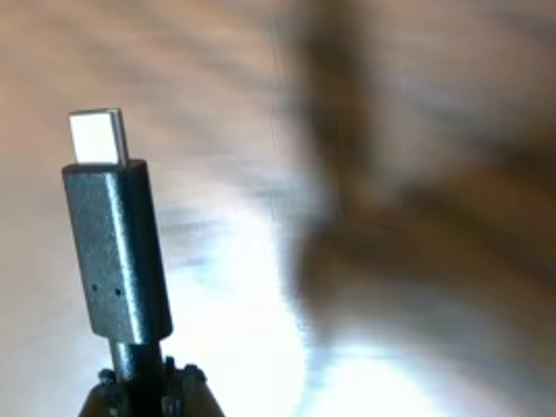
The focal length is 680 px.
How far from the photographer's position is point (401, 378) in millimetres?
113

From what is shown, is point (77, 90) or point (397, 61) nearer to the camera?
point (397, 61)

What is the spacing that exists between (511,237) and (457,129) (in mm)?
17

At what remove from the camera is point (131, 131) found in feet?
0.397

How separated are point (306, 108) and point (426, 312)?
0.118 feet

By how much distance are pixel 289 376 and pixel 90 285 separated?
4.8 centimetres

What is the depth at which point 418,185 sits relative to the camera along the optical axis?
10.6 cm

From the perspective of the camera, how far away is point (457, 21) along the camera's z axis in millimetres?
99

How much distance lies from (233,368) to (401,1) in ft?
0.222

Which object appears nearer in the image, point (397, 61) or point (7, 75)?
point (397, 61)

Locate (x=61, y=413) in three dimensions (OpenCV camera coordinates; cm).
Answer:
(-4.7, 4.5, 14.2)

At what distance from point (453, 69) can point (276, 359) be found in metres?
0.055

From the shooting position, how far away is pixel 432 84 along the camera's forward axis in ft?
0.334

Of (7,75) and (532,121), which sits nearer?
(532,121)

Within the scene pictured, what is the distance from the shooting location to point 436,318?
0.109 metres

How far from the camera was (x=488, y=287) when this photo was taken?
105 mm

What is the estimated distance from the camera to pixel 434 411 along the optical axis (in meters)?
0.112

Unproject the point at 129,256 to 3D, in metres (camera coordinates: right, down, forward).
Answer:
(-0.018, 0.006, 0.079)

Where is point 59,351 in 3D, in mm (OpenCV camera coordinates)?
(-46, 31, 138)

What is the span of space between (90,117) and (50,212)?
58 mm

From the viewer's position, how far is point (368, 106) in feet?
0.346
